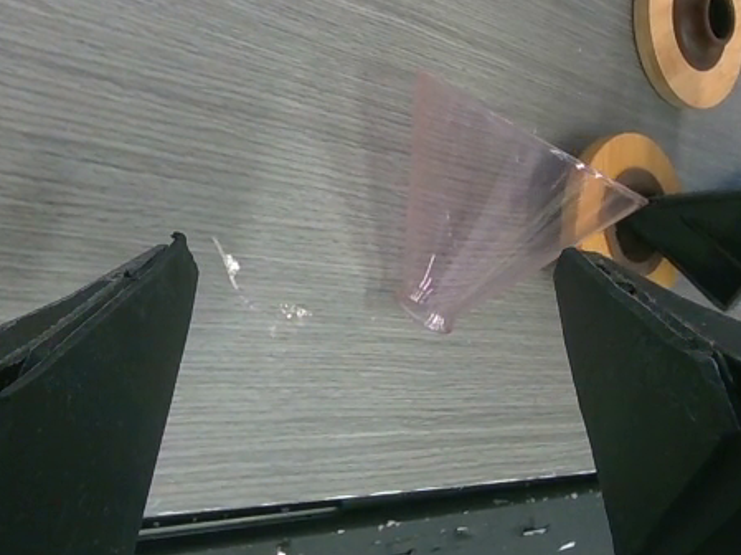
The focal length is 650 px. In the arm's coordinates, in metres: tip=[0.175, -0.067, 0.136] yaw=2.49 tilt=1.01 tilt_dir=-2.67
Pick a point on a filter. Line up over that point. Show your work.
Filter: pixel (499, 199)
Spot straight below the gripper: (195, 226)
Offset right in the picture ≈ 0.159 m
Offset up in the picture ≈ 0.008 m
Picture right, in the arm's axes = (cos(yaw), sin(yaw)) = (cos(2.49), sin(2.49)) = (-0.795, 0.606)
Picture up, in the arm's axes = (-sin(yaw), cos(yaw)) = (-0.606, -0.795)
Move = offset right × picture right + offset up × picture up = 0.159 × (-0.795, 0.606) + 0.008 × (-0.606, -0.795) = (-0.131, 0.090) m
New position = tip + move = (0.175, -0.067) + (-0.131, 0.090) = (0.044, 0.023) m
Distance to move = √((-0.131)² + 0.090²) = 0.159 m
Lined up before moving (within 0.02 m)? 0.159 ≥ 0.02, so no
